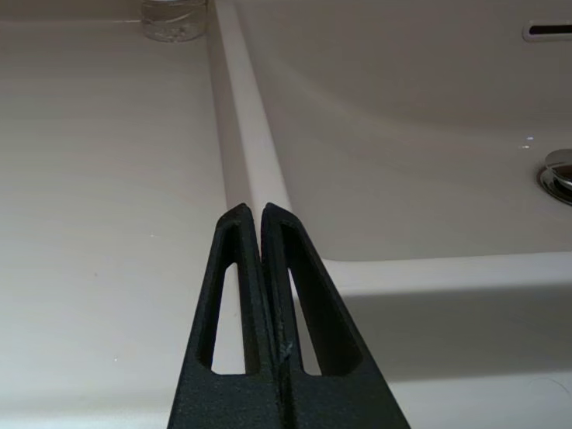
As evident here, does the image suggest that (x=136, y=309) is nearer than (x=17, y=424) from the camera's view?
No

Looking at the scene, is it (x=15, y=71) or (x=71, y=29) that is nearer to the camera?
(x=15, y=71)

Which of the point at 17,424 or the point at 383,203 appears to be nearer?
the point at 17,424

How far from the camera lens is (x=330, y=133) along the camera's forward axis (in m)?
0.455

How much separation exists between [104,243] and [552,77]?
1.439ft

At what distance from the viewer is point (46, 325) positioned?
0.225m

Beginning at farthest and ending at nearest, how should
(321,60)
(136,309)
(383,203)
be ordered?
1. (321,60)
2. (383,203)
3. (136,309)

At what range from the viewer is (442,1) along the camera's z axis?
0.465 metres

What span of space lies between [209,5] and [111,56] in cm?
10.5

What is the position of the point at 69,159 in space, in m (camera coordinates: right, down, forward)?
(-0.150, -0.039, 0.332)

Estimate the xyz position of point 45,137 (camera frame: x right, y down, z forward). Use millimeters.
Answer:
(-177, -57, 349)

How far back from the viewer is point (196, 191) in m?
0.318

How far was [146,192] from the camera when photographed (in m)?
0.312

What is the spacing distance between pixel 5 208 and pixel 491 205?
1.187ft

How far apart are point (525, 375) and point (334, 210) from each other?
19.2 centimetres

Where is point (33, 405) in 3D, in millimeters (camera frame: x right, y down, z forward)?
(-106, 80, 193)

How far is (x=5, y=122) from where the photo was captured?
1.185 feet

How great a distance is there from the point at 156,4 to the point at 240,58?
0.729 ft

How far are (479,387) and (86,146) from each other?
11.23 inches

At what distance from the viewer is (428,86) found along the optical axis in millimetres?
491

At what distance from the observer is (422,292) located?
0.164m

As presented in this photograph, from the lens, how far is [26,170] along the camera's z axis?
31.8 cm

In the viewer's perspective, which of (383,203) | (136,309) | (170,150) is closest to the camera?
(136,309)
